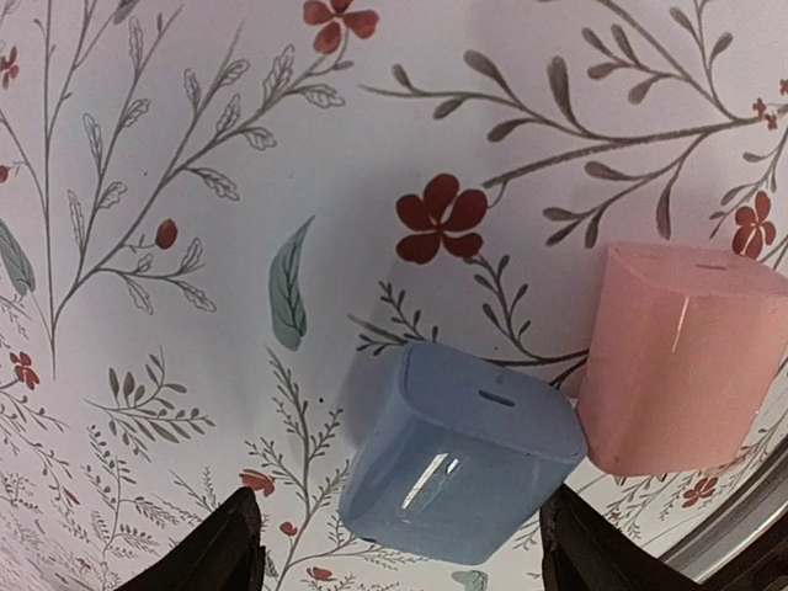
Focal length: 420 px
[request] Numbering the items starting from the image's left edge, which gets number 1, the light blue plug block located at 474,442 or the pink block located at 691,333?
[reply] the light blue plug block
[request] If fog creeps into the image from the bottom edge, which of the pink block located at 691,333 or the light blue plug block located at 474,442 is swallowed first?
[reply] the light blue plug block
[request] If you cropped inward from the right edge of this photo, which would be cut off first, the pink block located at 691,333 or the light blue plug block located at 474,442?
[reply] the pink block
